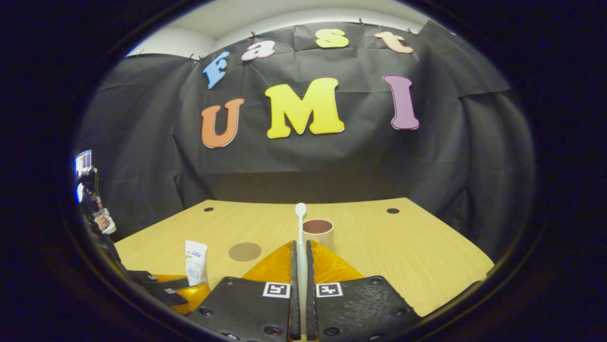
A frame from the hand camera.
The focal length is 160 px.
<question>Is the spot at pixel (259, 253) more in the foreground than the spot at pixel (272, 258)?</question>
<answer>no</answer>
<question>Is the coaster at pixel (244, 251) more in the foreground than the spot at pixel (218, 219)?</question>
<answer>yes</answer>
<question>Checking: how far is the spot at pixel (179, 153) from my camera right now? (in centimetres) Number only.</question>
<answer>79.3</answer>
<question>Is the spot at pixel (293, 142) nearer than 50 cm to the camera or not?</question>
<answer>no</answer>
